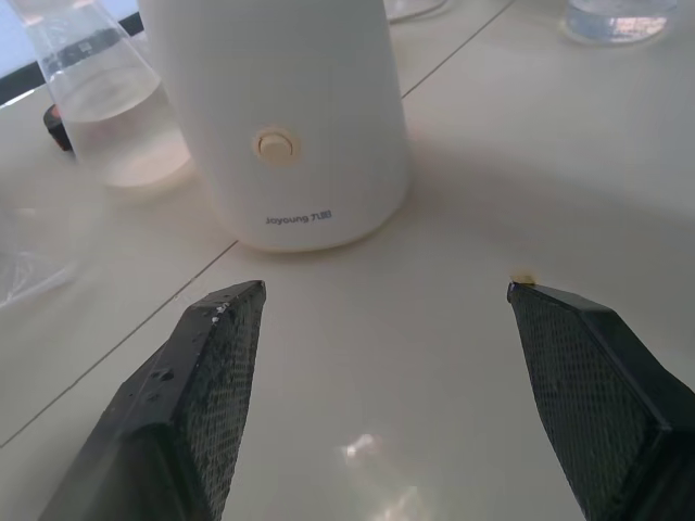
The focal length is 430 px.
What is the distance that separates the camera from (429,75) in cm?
38.1

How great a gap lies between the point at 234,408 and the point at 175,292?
21.6cm

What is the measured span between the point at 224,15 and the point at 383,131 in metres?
0.096

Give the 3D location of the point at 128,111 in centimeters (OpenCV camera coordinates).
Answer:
(-15.3, -10.7, 30.4)

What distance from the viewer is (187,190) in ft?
1.102

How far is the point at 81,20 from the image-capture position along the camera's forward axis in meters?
0.275

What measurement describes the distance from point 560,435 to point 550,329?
20 millimetres

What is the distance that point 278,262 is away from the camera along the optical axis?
0.896 feet

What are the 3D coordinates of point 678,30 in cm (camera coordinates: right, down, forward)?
(29.4, -20.1, 36.8)

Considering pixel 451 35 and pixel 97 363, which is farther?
pixel 451 35

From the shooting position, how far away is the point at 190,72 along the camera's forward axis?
0.197 meters

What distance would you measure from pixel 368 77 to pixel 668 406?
0.191 meters

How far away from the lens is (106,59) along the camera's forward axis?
11.39 inches

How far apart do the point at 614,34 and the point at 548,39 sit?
0.052m

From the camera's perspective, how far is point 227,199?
252 millimetres

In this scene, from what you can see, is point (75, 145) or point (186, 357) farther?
point (75, 145)

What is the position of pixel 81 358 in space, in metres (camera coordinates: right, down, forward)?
(-0.154, 0.058, 0.252)

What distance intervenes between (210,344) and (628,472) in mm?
65

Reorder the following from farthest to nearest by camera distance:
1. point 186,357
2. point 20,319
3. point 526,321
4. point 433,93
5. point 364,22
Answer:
point 433,93 → point 20,319 → point 364,22 → point 526,321 → point 186,357

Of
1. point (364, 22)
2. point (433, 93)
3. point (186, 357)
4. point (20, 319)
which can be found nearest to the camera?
point (186, 357)

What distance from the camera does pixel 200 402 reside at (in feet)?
0.202

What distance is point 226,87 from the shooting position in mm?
196

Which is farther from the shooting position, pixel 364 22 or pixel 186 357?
pixel 364 22
